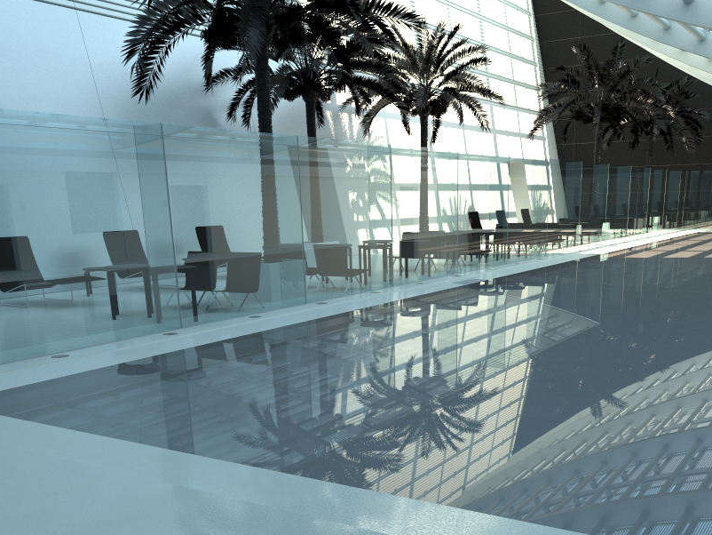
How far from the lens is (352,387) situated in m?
7.27

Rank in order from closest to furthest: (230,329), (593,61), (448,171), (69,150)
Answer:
(69,150) < (230,329) < (448,171) < (593,61)

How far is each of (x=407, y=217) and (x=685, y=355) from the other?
8350 millimetres

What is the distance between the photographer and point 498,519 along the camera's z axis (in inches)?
158

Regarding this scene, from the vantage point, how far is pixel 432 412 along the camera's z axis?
627cm

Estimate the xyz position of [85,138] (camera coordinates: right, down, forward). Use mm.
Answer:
(-3147, -1451, 9705)

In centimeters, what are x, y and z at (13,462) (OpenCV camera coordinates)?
(-232, 130, 517)

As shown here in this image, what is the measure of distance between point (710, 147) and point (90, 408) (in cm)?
3739

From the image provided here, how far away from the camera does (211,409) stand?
21.7 ft

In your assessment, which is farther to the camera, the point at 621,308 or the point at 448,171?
the point at 448,171

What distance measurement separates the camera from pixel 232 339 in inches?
398

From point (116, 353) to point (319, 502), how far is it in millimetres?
5623

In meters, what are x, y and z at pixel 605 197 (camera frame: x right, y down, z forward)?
(8.44, -2.31, 27.02)

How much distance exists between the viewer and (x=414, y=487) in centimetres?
456

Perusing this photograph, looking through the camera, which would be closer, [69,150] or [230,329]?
[69,150]

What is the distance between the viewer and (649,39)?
27.4 m

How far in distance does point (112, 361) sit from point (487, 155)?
1227 centimetres

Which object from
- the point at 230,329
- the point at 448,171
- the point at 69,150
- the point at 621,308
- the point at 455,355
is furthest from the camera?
the point at 448,171

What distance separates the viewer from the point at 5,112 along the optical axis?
8.88 m

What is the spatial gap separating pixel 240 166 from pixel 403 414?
6.57 m

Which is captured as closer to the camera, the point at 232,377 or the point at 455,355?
the point at 232,377

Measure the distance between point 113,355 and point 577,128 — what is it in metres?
36.3

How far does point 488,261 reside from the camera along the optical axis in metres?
19.3
